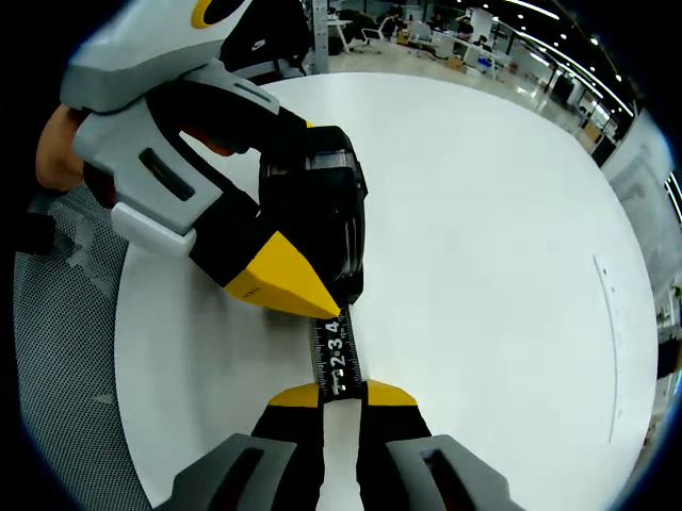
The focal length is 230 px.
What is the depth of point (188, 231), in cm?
6.2
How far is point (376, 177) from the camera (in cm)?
18.1
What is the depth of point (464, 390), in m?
0.12
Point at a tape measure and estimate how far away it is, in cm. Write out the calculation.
Pixel: (337, 364)
Edge pixels: (315, 358), (355, 351)
Apparent span = sqrt((355 - 315)**2 + (358 - 351)**2) = 41 px
Actual span ~ 2.1 cm
Distance from the camera = focal length * actual span / apparent span = 230 * 2.1 / 41 = 11.8 cm
